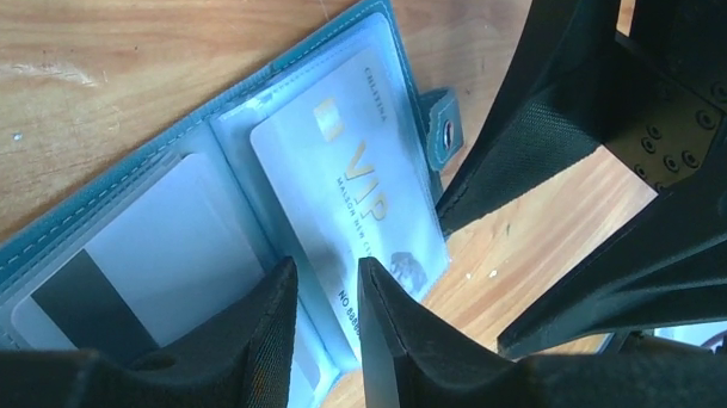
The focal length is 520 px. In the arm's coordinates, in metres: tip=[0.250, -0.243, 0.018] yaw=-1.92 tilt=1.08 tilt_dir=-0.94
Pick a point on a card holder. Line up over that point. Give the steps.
Card holder: pixel (198, 161)
Where the gripper would land: (320, 263)
Gap right in the image ~ -0.040 m
Gap up in the image ~ 0.029 m
Image right, in the arm's axes = (cos(yaw), sin(yaw)) = (cos(-1.92), sin(-1.92)) = (-0.342, -0.940)
Image up, in the arm's axes = (-sin(yaw), cos(yaw)) = (0.940, -0.342)
Move = gap right * image right + gap up * image up = -0.040 * (-0.342, -0.940) + 0.029 * (0.940, -0.342) = (0.041, 0.028) m
New position = tip + move = (0.250, -0.243) + (0.041, 0.028) = (0.291, -0.215) m
Length of the move = sqrt(0.041**2 + 0.028**2) = 0.050 m
Lined up already (within 0.02 m)? 0.050 >= 0.02, so no
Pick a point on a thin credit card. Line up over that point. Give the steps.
Thin credit card: pixel (343, 165)
Where the gripper would land: (320, 263)
Gap right in the image ~ 0.006 m
Gap up in the image ~ 0.029 m
Image right, in the arm's axes = (cos(yaw), sin(yaw)) = (cos(-1.92), sin(-1.92)) = (-0.342, -0.940)
Image up, in the arm's axes = (-sin(yaw), cos(yaw)) = (0.940, -0.342)
Move = gap right * image right + gap up * image up = 0.006 * (-0.342, -0.940) + 0.029 * (0.940, -0.342) = (0.025, -0.016) m
New position = tip + move = (0.250, -0.243) + (0.025, -0.016) = (0.275, -0.259) m
Length of the move = sqrt(0.025**2 + (-0.016)**2) = 0.030 m
Lined up already (within 0.02 m)? 0.030 >= 0.02, so no
